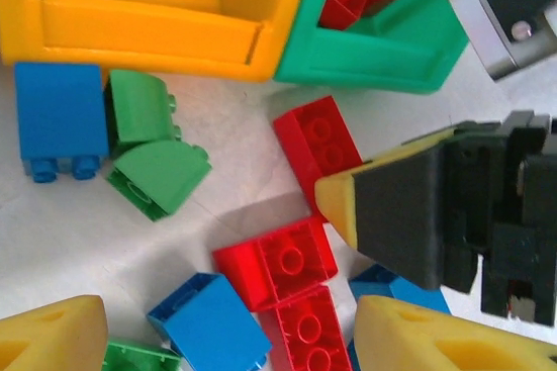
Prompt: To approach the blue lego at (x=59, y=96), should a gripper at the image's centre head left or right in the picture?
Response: left

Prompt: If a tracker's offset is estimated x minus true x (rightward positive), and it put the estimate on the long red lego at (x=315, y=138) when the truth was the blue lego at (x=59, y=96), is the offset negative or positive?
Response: positive

